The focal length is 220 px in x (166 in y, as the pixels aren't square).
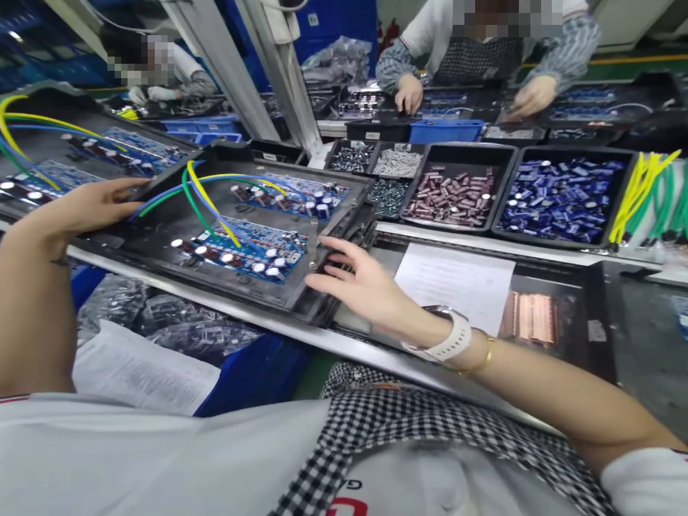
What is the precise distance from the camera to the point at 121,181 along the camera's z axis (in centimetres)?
29.4

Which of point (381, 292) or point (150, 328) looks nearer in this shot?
point (381, 292)

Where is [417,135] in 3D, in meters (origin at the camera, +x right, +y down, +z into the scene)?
(0.188, -0.412, 0.571)

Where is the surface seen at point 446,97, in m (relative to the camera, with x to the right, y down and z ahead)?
(0.372, -0.773, 0.813)

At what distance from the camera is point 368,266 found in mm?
218

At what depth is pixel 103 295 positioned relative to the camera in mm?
558

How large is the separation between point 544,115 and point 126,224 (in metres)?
1.09

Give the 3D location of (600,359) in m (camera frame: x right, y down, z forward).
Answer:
(0.358, 0.189, 0.320)

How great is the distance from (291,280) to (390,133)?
619mm

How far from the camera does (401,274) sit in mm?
495

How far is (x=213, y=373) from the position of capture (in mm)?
479

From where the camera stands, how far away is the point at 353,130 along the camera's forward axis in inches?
24.61

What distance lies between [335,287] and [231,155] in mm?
400

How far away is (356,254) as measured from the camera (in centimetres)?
23.2

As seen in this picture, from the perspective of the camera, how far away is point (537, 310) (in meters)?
0.46

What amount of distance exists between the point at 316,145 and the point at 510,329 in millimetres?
775

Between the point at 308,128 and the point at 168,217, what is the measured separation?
50.2 cm

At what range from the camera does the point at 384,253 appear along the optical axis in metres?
0.59

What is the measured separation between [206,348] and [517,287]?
0.72m
